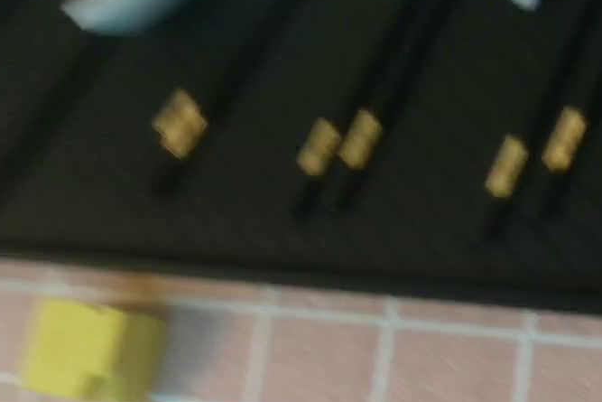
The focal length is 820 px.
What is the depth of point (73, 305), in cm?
31.3
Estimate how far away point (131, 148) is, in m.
0.35
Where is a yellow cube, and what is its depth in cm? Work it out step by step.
Pixel: (92, 351)
Edges: (25, 348), (165, 353)
Apparent size = sqrt((165 - 25)**2 + (353 - 348)**2) = 140 px
Physical size ~ 5.4 cm
Distance from the camera = focal length * physical size / apparent size = 820 * 5.4 / 140 = 31.6 cm
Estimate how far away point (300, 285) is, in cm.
31.0
